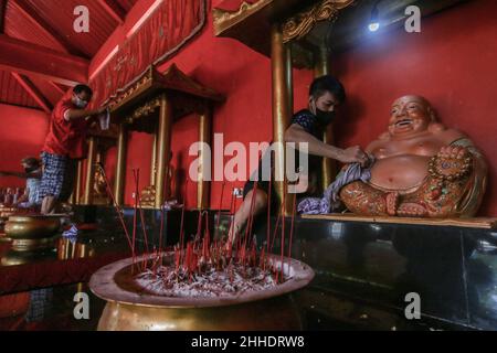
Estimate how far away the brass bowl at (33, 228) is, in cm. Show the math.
Endpoints: (4, 226), (61, 226)
Actual span ≈ 38.5 cm
Span in the image = 61 - 4 = 57 px
Focal length ≈ 270 px
Depth = focal length · actual span / span in the image = 270 · 38.5 / 57 = 182.4 cm
